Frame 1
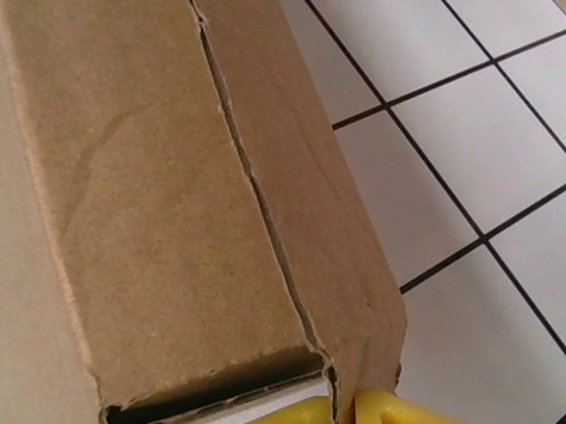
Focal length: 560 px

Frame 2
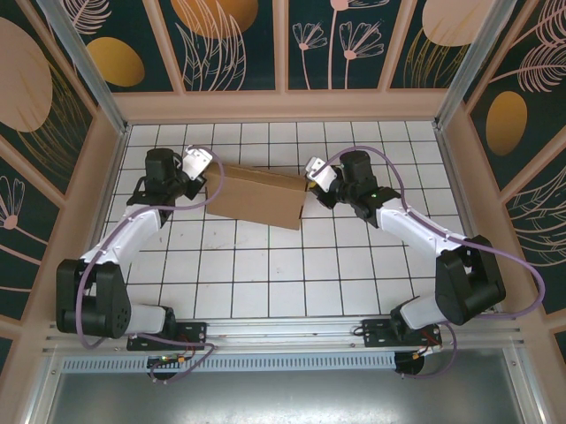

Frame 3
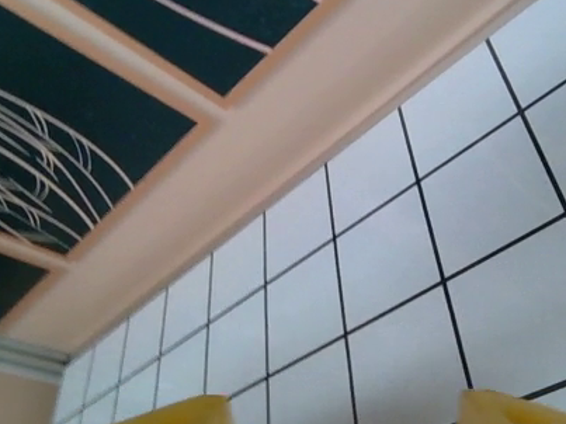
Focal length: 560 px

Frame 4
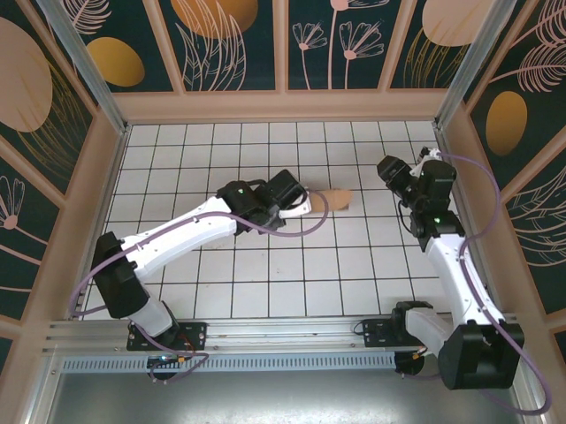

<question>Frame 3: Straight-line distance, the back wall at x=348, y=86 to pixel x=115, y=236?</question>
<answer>0.366 metres</answer>
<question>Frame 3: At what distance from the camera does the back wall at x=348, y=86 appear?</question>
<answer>0.554 metres</answer>
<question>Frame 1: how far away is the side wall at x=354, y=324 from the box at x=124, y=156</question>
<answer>0.050 metres</answer>
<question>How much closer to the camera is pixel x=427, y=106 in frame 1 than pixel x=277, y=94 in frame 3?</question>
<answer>0.220 metres</answer>
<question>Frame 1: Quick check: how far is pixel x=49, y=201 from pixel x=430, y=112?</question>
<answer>0.287 metres</answer>
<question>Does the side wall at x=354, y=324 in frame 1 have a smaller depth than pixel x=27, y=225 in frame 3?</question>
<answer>Yes</answer>
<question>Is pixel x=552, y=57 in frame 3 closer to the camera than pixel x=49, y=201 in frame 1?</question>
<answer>No</answer>
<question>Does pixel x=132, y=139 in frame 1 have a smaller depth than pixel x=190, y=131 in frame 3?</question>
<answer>Yes</answer>
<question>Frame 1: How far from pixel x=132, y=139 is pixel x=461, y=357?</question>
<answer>0.226 metres</answer>
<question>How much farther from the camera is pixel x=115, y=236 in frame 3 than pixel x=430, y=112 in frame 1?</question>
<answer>0.391 metres</answer>
